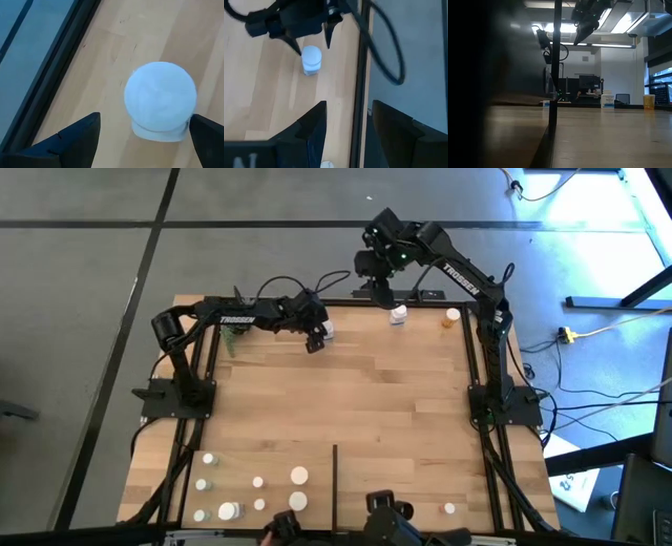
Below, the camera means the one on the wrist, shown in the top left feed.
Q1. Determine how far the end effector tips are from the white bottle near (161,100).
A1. My estimate: 22 mm.

